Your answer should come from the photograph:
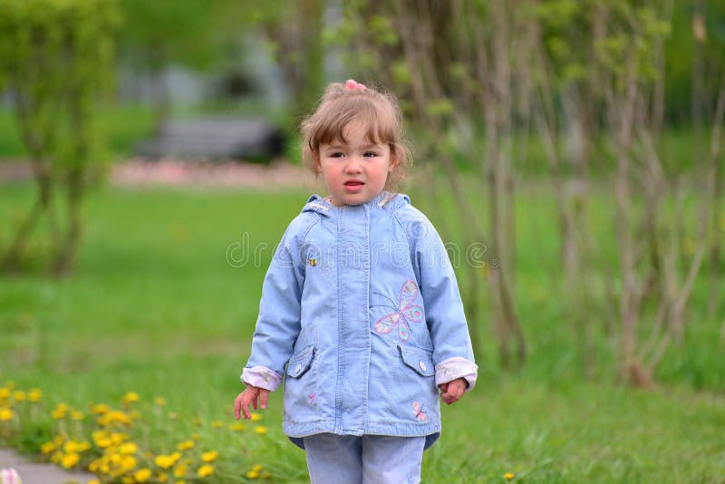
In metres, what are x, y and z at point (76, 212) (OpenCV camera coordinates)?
(-2.60, -0.27, 17.28)

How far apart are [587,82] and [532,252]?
31.2ft

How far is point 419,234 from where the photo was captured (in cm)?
544

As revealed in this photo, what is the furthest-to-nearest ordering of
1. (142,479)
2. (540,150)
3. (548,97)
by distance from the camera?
(540,150), (548,97), (142,479)

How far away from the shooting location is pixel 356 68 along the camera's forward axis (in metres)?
10.5

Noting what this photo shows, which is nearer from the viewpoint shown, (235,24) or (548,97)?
(548,97)

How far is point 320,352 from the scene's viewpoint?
5.26 metres

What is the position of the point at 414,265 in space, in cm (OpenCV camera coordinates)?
(15, 7, 544)

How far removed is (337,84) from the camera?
5.70 m

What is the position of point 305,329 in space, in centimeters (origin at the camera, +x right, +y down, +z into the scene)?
(-16, 25, 535)

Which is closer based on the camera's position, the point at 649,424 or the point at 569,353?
the point at 649,424

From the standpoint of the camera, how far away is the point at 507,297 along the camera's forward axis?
35.0 ft

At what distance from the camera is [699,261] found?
10.1 m

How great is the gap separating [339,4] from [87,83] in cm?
707

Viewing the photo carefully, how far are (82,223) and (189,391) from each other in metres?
11.4

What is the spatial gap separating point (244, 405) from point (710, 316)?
755 centimetres

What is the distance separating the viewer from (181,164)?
38187mm

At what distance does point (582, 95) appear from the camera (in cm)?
1144

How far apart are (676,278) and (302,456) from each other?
6.97 metres

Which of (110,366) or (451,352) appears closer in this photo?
(451,352)

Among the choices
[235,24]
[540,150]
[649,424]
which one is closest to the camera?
[649,424]

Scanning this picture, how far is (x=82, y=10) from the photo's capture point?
16828 millimetres

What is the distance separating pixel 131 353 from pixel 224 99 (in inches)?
2656
